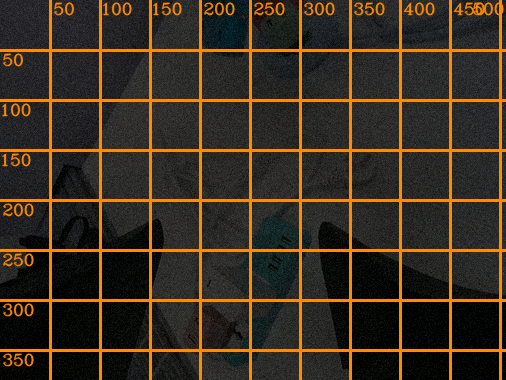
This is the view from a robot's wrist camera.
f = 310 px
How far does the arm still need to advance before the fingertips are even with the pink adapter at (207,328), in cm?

Approximately 0.5 centimeters.

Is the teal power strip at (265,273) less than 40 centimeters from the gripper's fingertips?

Yep.

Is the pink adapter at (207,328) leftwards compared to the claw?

Yep.

